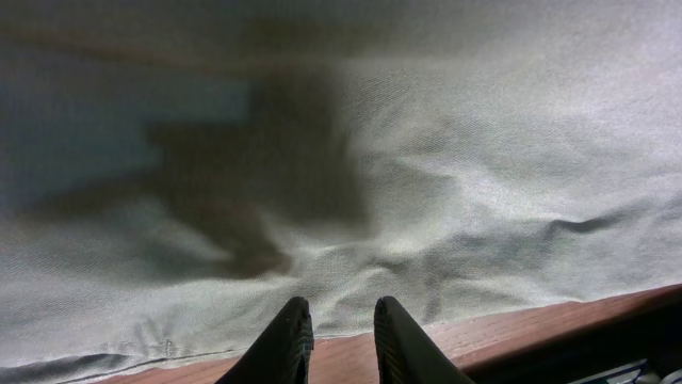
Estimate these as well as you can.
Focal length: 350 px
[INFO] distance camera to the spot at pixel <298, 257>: 4.0 inches
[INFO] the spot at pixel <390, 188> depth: 3.6 inches
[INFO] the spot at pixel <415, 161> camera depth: 3.5 inches
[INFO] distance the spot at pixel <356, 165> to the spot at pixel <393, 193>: 0.6 inches
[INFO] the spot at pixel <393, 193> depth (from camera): 3.7 inches
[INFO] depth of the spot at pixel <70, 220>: 3.1 inches
